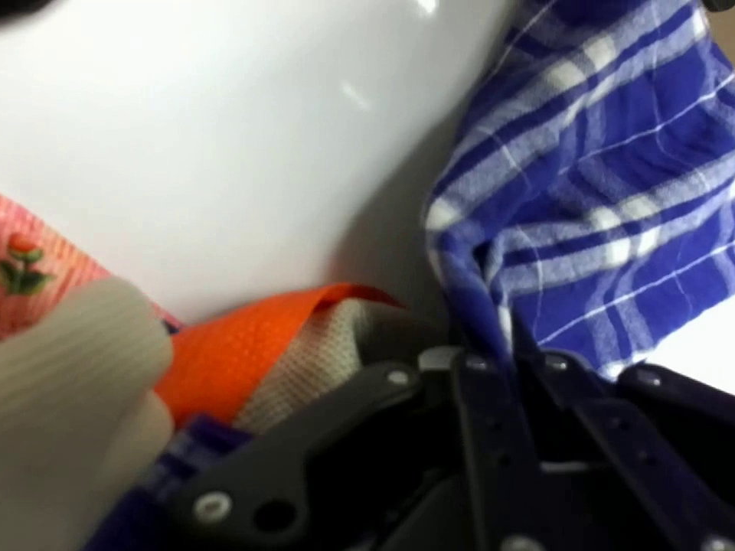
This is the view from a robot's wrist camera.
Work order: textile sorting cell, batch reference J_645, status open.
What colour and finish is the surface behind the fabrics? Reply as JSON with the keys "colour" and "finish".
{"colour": "white", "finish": "glossy"}
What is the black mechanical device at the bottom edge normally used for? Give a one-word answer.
Gripping
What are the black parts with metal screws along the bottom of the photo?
Parts of a gripper
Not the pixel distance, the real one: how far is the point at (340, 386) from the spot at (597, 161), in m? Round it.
0.15
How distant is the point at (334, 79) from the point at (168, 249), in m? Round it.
0.08
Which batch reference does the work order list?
J_645
